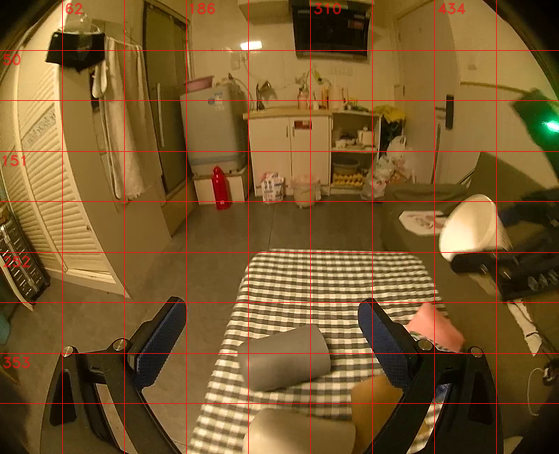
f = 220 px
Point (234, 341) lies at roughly 29.5 cm from the camera.
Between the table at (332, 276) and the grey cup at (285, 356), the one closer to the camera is the grey cup.
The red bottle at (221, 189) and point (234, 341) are 163.7 cm apart.
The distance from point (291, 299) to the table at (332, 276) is 9.7 cm.
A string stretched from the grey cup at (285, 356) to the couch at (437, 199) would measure 119.5 cm.
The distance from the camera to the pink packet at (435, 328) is 21.0 cm.
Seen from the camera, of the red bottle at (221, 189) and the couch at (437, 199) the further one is the red bottle.
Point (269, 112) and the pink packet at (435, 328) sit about 182.3 cm from each other.
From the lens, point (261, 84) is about 172.1 cm away.
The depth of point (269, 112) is 157.8 cm.
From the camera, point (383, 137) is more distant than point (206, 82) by 21.6 cm.
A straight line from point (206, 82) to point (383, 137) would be 168.1 cm long.
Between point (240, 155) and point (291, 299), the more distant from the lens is point (240, 155).
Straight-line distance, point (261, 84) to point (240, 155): 81.3 cm.
